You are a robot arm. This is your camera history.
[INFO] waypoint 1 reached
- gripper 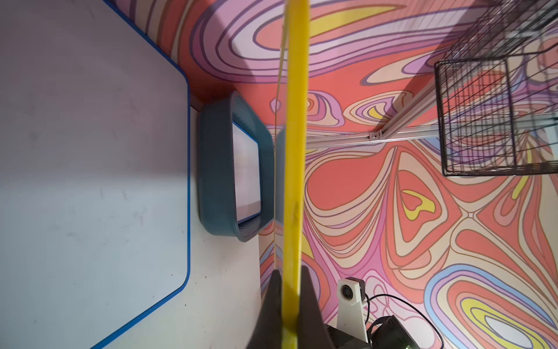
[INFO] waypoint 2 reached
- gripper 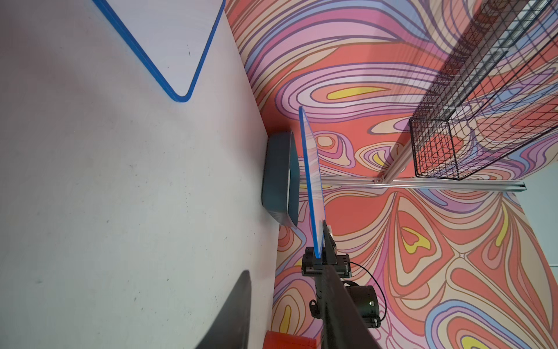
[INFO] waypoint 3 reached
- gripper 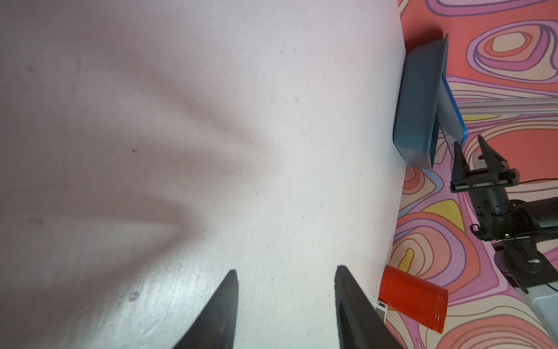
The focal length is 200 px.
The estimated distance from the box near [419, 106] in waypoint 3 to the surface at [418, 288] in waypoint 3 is 0.461 meters.
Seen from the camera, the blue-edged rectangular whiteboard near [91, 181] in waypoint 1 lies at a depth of 0.169 meters.
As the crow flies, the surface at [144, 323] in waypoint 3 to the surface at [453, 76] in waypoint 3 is 0.792 meters.
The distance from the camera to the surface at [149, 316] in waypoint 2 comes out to 0.173 meters.
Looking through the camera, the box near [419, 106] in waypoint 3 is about 0.407 meters away.
